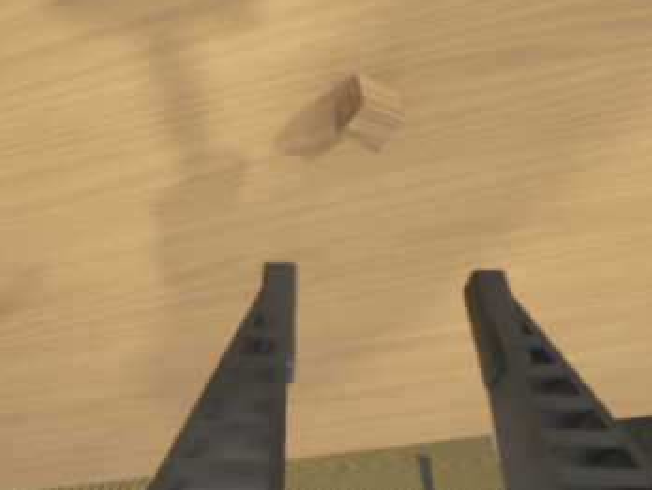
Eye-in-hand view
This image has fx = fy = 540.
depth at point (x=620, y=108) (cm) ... 25.8
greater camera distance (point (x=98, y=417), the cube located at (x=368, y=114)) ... point (x=98, y=417)
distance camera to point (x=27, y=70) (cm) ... 21.6
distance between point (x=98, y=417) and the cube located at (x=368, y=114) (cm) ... 43.5
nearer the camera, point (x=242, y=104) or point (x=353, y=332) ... point (x=242, y=104)
